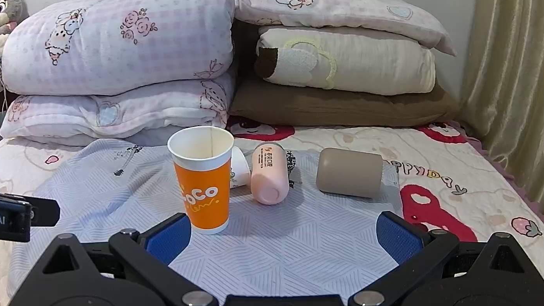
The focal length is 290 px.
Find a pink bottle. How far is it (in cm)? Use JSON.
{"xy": [269, 171], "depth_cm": 44.1}
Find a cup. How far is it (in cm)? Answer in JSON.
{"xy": [200, 150], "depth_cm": 39.3}
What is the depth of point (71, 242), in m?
0.07
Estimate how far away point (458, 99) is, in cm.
120.0
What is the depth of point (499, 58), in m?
0.91
